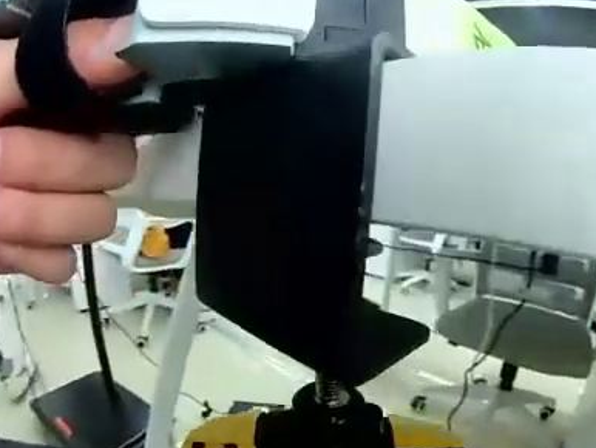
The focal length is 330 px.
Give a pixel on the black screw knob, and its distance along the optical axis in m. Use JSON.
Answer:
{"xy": [326, 430], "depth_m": 0.080}

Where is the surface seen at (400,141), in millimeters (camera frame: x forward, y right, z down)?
(40, 13, -11)

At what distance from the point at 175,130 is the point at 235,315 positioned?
0.207 ft

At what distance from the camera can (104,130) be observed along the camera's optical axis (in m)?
0.081

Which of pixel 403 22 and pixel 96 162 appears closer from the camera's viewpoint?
pixel 403 22

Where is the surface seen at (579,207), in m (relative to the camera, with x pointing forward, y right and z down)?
(0.029, 0.035, -0.003)

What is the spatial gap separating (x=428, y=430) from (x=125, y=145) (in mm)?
126

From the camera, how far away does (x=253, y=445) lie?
0.074 metres

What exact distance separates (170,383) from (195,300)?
225 millimetres

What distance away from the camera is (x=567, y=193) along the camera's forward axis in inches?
1.17

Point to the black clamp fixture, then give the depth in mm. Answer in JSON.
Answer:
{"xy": [284, 218], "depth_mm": 53}

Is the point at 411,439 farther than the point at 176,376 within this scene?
No

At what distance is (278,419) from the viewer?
0.090 metres

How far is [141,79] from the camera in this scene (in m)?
0.062

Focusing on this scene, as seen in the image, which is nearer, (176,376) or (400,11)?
(400,11)

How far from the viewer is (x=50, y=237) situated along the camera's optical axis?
0.077 m

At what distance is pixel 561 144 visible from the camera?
0.030 metres

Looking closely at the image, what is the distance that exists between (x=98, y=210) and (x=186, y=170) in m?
0.031

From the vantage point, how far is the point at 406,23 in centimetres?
5.5
